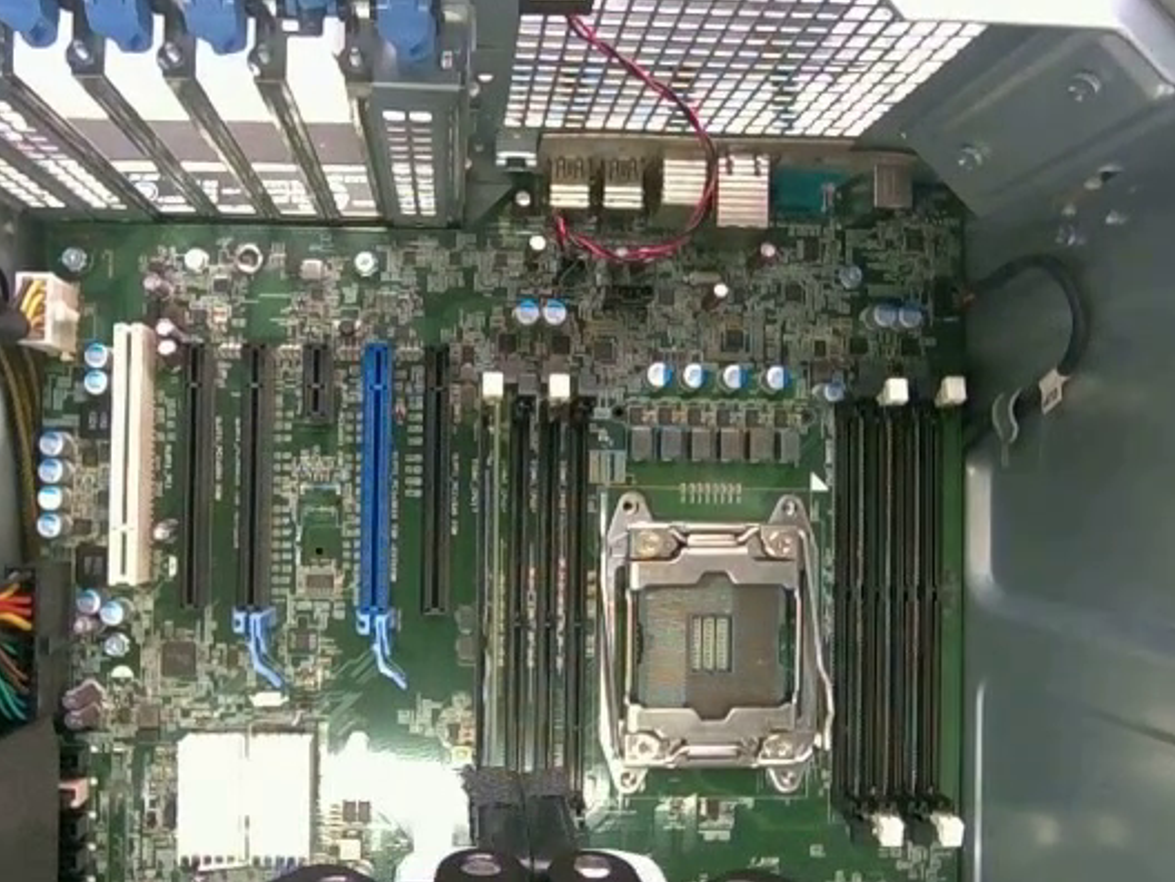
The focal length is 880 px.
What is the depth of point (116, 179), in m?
0.263
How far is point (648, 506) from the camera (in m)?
0.305
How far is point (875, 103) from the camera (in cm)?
24.7
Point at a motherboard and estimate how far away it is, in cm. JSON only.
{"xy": [428, 504], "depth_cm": 30.2}
